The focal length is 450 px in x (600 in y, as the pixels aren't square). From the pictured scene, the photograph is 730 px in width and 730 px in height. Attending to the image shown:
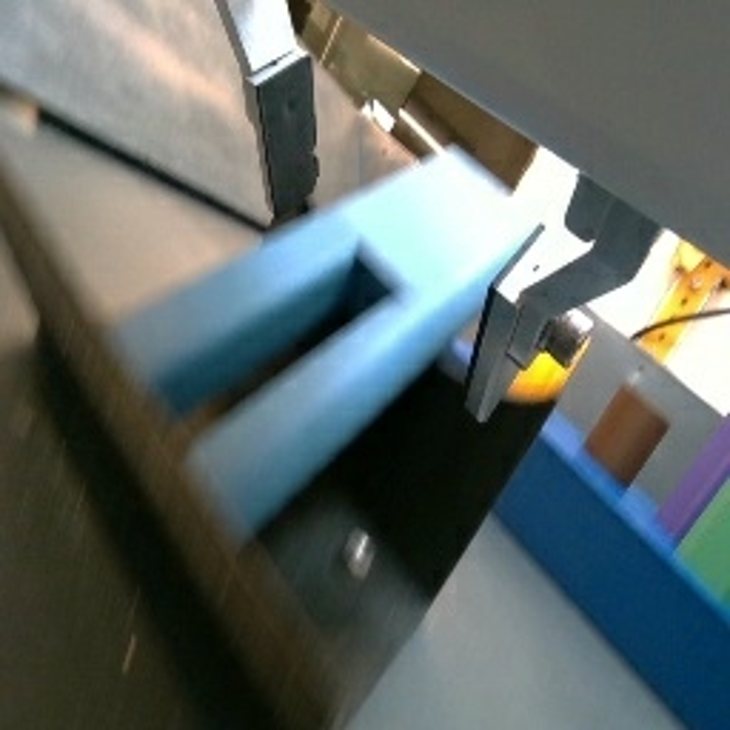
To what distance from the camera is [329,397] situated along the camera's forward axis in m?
0.112

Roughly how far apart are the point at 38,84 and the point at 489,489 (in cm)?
29.4

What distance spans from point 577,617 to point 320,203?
0.409m

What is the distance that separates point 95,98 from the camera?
28.4 cm

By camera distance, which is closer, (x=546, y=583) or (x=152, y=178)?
(x=546, y=583)

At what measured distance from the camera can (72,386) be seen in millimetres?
124

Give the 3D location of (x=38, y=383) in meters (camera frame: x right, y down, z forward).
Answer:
(-0.086, 0.004, 0.119)

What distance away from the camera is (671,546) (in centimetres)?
28.9

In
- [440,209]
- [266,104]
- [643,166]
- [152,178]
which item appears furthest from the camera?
[152,178]

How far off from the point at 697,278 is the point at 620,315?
8.6cm

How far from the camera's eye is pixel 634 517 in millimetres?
258

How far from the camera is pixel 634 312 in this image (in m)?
0.570

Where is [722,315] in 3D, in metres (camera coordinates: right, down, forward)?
(0.411, -0.042, 0.494)

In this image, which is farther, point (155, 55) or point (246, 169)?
point (246, 169)

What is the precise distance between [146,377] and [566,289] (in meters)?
0.095

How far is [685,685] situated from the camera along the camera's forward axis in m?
0.233

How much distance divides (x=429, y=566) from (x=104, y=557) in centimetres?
9.8

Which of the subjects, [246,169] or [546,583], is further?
[246,169]

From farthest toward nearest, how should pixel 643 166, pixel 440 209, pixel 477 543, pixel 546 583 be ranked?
pixel 546 583 → pixel 477 543 → pixel 440 209 → pixel 643 166

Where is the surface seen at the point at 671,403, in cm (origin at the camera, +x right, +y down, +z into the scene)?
(34.8, 3.2, 48.7)

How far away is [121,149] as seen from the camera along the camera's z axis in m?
0.298

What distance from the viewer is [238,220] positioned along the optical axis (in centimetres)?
40.0

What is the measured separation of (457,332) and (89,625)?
0.370 ft
